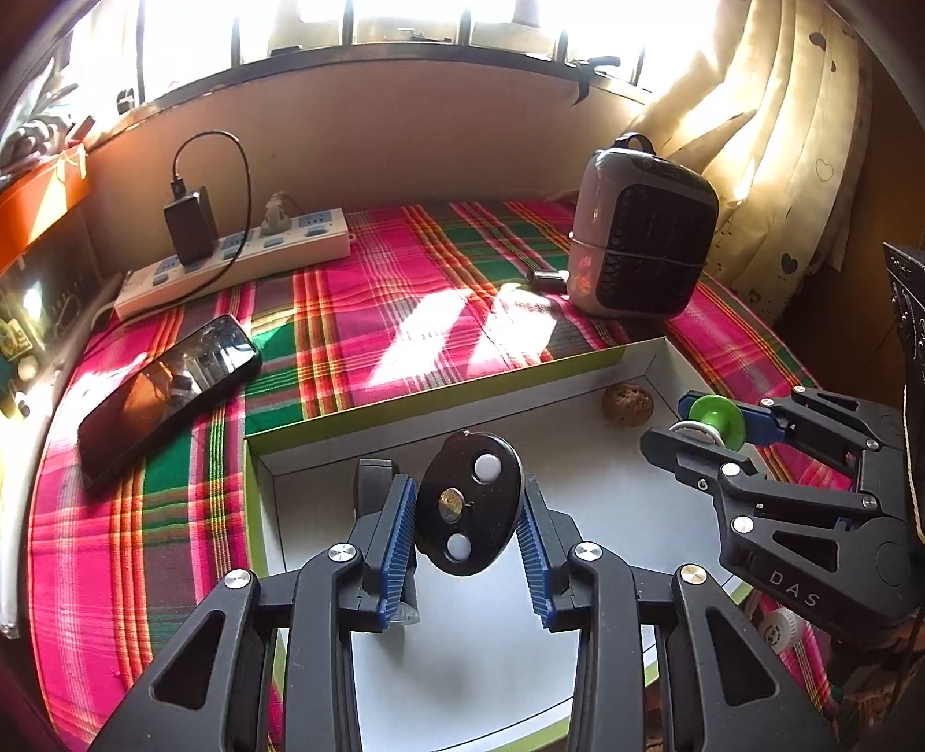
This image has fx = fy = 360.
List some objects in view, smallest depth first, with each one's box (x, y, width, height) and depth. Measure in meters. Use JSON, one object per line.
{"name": "portable speaker", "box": [567, 134, 152, 185], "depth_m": 0.204}
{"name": "black power adapter", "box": [164, 177, 54, 89], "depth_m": 0.219}
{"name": "white power strip", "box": [114, 209, 236, 111], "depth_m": 0.274}
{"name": "white plug", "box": [260, 193, 32, 44], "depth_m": 0.277}

